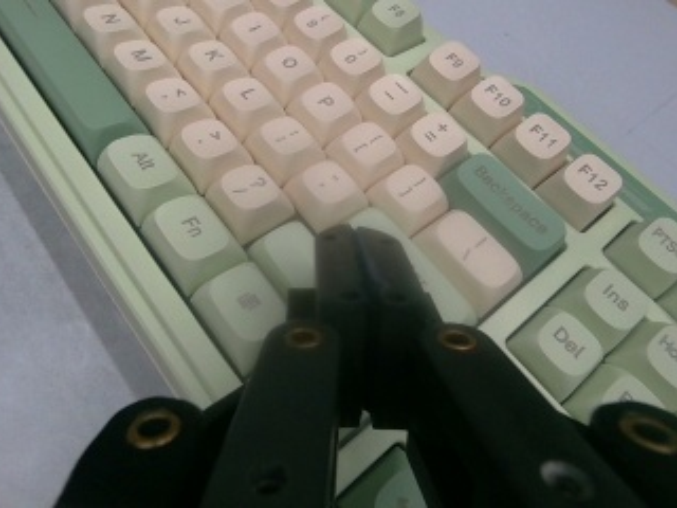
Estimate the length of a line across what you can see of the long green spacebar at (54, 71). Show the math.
Actual size ≈ 1.7 cm
Edge pixels: (36, 85), (86, 49)
Apparent size = √((86 - 36)² + (85 - 49)²) = 62 px
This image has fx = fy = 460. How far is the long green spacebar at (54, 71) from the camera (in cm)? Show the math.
Distance = focal length · actual size / apparent size = 460 · 1.7 / 62 = 12.6 cm
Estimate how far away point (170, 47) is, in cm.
14.2
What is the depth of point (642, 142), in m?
0.21
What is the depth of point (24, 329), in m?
0.12
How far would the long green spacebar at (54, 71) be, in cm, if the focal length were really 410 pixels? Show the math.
Distance = focal length · actual size / apparent size = 410 · 1.7 / 62 = 11.2 cm
